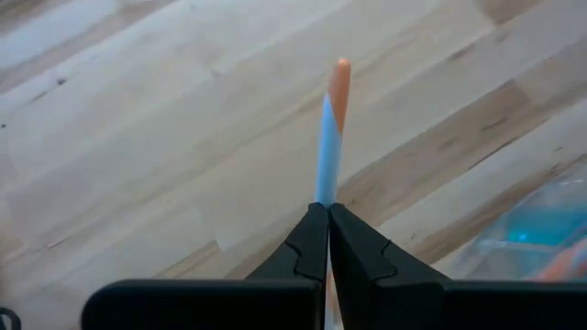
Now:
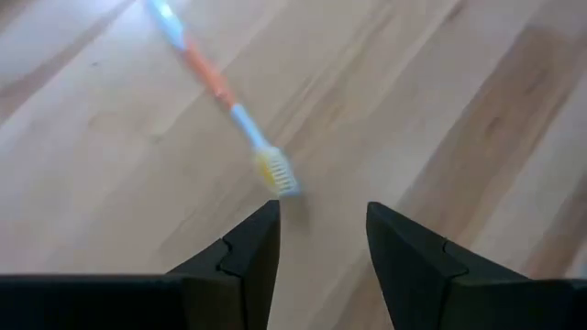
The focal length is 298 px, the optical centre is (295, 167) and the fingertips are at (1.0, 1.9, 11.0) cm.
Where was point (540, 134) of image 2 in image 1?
[481, 159]
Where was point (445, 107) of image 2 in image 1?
[420, 120]
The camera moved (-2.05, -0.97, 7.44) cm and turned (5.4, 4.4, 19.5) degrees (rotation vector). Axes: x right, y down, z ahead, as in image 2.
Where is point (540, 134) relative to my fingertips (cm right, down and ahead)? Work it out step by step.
In image 1: (481, 159)
Lens distortion: small
Without the rotation = (481, 159) rotated by (-5.4, -4.4, -19.5) degrees = (442, 131)
Disparity in x = 442 - 540 = -98 px
Pixels from centre = 442 - 295 = 147 px
Depth = (focal length × move right - pixels from centre × move ahead) / disparity = (298 × (-2.05) - 147 × 7.44) / (-98) = (-610.9 - 1093.68) / (-98) = -1704.58 / (-98) = 17.4 cm
Right of the camera ≈ 14.6 cm
Down from the camera ≈ -2.0 cm
Offset = (right, down, depth) - fingertips = (14.6, -2.0, 17.4) - (1.0, 1.9, 11.0) = (13.6, -3.9, 6.4) cm
Is that point where the fingertips would close? no
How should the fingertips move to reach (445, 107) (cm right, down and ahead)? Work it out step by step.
In image 1: (420, 120)
Lens distortion: small
Without the rotation = (420, 120) rotated by (-5.4, -4.4, -19.5) degrees = (376, 115)
Disparity in x = 376 - 445 = -69 px
Pixels from centre = 376 - 295 = 81 px
Depth = (focal length × move right - pixels from centre × move ahead) / disparity = (298 × (-2.05) - 81 × 7.44) / (-69) = (-610.9 - 602.64) / (-69) = -1213.54 / (-69) = 17.6 cm
Right of the camera = (x - centre x) × depth / focal length = (445 - 295) × 17.6 / 298 = 8.9 cm
Down from the camera = (y - centre y) × depth / focal length = (107 - 167) × 17.6 / 298 = -3.5 cm
Offset = (right, down, depth) - fingertips = (8.9, -3.5, 17.6) - (1.0, 1.9, 11.0) = (7.9, -5.4, 6.6) cm
Is that point where the fingertips would close? no
